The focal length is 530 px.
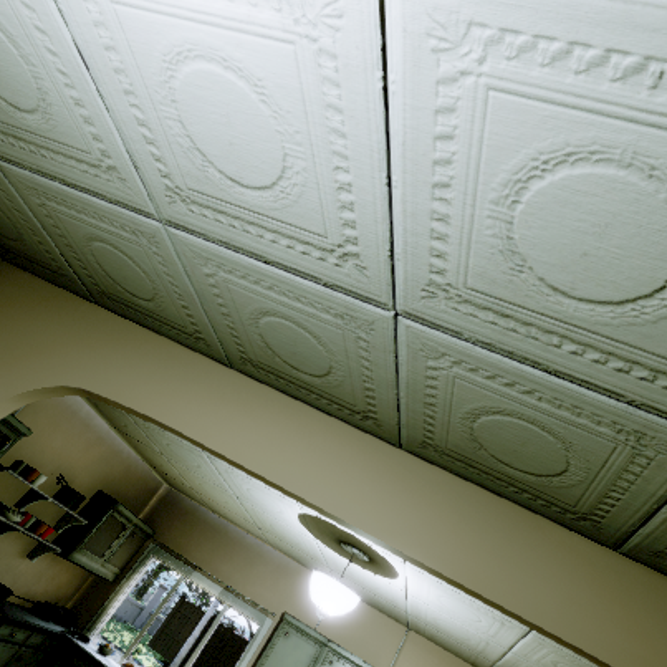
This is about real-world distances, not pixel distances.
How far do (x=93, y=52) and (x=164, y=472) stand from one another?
6.12m

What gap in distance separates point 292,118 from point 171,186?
0.70m

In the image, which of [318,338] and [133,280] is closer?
[318,338]

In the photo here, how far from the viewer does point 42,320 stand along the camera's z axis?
3.28m

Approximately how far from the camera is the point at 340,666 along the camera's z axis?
5.86 meters

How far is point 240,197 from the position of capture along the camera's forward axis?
5.58 ft

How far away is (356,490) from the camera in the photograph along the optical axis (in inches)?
93.7

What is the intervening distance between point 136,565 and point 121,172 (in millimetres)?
6610

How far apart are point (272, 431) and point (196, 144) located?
1439 millimetres

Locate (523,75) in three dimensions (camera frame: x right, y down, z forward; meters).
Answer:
(0.35, -0.47, 0.94)

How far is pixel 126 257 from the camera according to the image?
2.53 m

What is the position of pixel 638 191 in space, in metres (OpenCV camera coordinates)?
(0.59, -0.27, 0.96)

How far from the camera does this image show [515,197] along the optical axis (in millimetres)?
1128

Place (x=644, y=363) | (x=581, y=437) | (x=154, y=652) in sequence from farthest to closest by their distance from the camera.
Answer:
(x=154, y=652)
(x=581, y=437)
(x=644, y=363)

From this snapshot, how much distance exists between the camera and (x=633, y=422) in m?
1.43

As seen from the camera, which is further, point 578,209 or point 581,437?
point 581,437

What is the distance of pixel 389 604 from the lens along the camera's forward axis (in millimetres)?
5731

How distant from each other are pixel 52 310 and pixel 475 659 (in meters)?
5.32

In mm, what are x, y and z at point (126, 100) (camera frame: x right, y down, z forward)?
(-600, -688, 1662)

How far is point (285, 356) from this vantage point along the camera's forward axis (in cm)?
239

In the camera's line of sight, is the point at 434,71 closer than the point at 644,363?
Yes

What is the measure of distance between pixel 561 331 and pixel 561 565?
1.25 m

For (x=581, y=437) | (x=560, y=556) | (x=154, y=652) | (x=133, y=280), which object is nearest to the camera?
(x=581, y=437)
